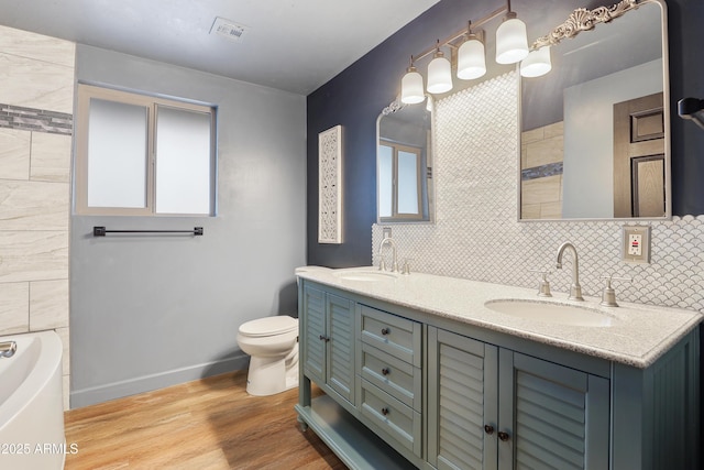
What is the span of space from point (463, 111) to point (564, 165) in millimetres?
596

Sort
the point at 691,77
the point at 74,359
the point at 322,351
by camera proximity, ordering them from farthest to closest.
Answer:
the point at 74,359 > the point at 322,351 > the point at 691,77

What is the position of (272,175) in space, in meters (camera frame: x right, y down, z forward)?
(-0.69, -0.52, 2.96)

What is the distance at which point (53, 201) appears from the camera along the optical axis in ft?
7.04

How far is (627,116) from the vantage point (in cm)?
119

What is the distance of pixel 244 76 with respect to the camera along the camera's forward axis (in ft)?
8.93

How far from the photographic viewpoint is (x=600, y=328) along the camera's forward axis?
2.95 ft

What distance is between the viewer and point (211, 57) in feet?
7.94

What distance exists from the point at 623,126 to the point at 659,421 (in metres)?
0.95

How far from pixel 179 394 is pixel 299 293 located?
49.5 inches

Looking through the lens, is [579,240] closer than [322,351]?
Yes

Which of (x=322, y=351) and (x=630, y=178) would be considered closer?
(x=630, y=178)

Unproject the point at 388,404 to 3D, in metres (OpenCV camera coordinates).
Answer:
(0.15, 0.68, 1.37)

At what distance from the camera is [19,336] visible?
199 centimetres

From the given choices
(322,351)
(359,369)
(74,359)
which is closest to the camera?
(359,369)

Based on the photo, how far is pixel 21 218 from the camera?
208 cm

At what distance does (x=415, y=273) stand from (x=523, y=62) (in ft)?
3.85

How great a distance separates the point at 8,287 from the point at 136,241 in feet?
2.33

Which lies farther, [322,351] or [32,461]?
[322,351]

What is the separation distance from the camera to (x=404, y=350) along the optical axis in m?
1.29

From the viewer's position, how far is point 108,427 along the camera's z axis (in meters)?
2.02

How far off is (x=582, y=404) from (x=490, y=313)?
1.08 ft

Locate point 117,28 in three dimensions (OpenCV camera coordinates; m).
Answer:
(-1.41, -1.24, 2.05)
